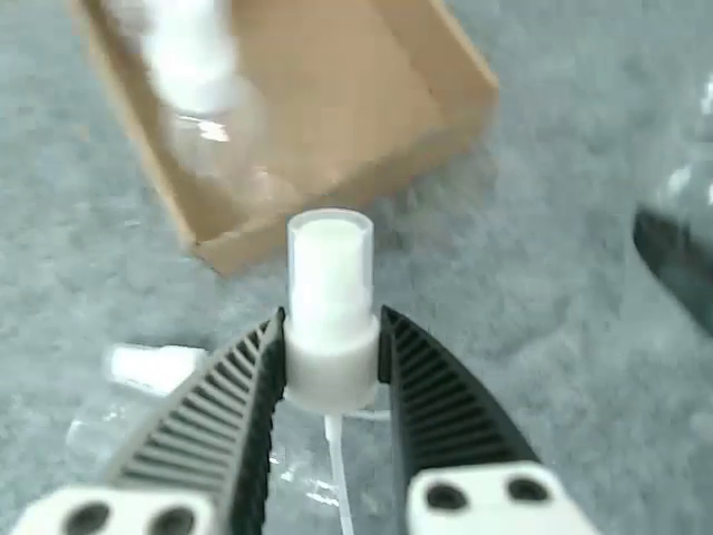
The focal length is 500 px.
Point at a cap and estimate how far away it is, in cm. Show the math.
Pixel: (330, 326)
Edge pixels: (331, 208), (331, 412)
Size in the image = 412 − 208 = 204 px
Real size ≈ 5.0 cm
Depth = focal length × real size ÷ size in the image = 500 × 5.0 ÷ 204 = 12.3 cm
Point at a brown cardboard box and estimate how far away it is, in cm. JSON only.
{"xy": [380, 89], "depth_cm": 31.9}
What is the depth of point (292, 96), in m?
0.321
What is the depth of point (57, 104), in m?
0.327
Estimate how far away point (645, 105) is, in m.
0.266
